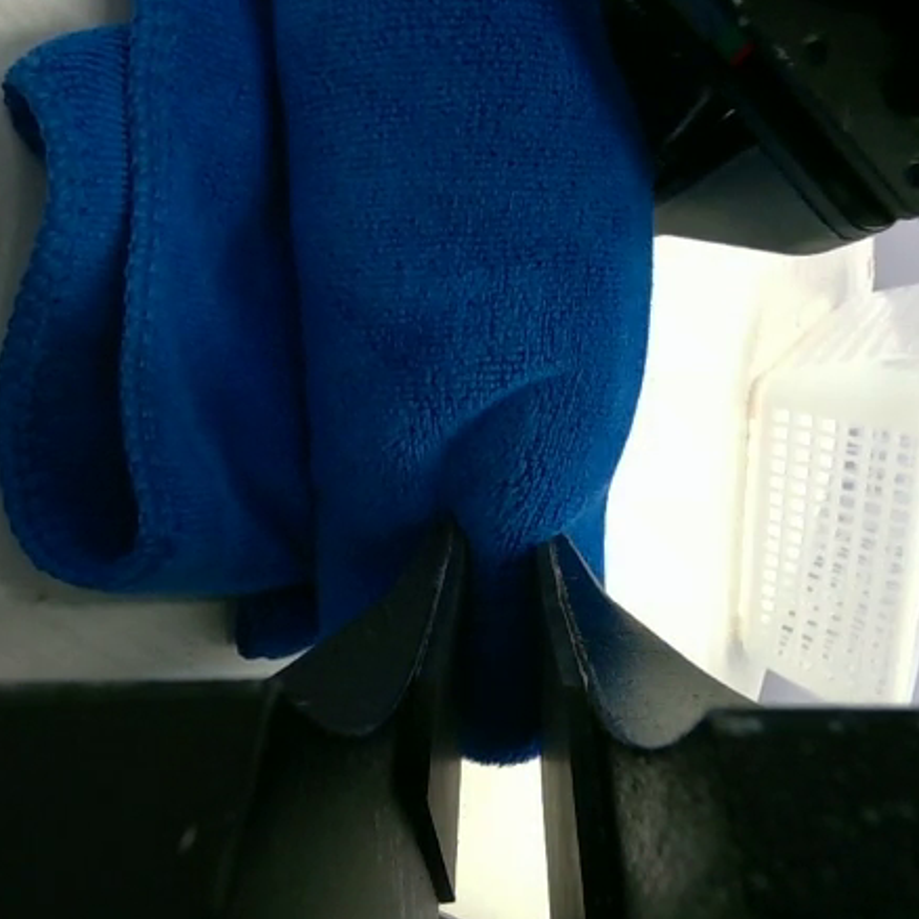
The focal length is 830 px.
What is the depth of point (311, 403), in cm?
14.1
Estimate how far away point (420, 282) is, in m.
0.13
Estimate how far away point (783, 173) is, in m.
0.12
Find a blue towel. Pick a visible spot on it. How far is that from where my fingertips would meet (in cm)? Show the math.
Where the fingertips would meet: pixel (500, 547), depth ≈ 14.9 cm
Blue towel: pixel (334, 303), depth ≈ 13.2 cm
Ahead = object depth - fingertip depth = 13.2 - 14.9 = -1.7 cm
Right of the fingertips ≈ -2.6 cm
Down from the fingertips ≈ -4.1 cm
Straight-line distance = √(ahead² + right² + down²) = √((-1.7)² + (-2.6)² + (-4.1)²) = 5.1 cm
